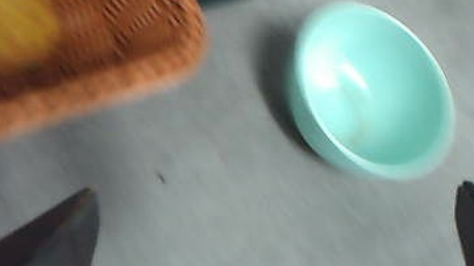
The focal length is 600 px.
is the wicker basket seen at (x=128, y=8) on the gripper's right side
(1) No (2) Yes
1
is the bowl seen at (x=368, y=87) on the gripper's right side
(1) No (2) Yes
2
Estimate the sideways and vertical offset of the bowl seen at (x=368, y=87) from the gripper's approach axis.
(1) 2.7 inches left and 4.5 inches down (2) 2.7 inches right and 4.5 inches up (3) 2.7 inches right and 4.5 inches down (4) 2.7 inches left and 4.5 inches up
3
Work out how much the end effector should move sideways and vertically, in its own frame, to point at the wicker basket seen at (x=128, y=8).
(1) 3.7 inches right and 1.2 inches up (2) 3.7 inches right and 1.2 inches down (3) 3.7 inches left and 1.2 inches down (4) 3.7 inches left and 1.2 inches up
3
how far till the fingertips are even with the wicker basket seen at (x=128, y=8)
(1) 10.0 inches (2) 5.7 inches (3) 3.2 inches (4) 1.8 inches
1
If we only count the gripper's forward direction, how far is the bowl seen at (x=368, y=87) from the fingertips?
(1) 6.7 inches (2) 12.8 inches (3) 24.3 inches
2
